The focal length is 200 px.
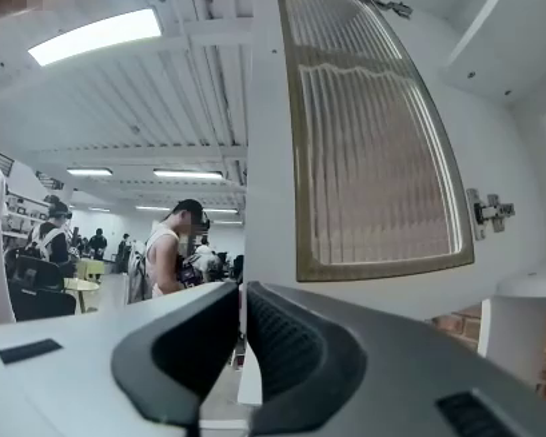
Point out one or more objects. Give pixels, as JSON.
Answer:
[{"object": "door", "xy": [373, 139]}]

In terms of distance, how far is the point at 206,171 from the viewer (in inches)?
119.34

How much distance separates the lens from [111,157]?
2.694 meters

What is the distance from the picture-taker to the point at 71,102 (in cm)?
151.7

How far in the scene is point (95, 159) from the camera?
2.643 m

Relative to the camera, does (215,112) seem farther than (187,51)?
Yes

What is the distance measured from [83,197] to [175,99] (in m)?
3.450

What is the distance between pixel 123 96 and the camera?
1635 mm

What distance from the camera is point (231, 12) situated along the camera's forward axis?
0.962 m

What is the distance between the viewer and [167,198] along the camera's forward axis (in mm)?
3749

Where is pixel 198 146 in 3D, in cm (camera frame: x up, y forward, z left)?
(111.7, 285.6, 116.2)

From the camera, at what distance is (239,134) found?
8.566ft

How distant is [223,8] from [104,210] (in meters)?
4.502

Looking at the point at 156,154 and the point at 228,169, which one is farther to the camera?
the point at 228,169

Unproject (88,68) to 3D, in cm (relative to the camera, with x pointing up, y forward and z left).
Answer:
(146.1, 115.6, 184.4)

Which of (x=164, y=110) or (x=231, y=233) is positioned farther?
(x=231, y=233)

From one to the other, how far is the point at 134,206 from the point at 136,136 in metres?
1.829

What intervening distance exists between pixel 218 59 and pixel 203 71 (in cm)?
19.5
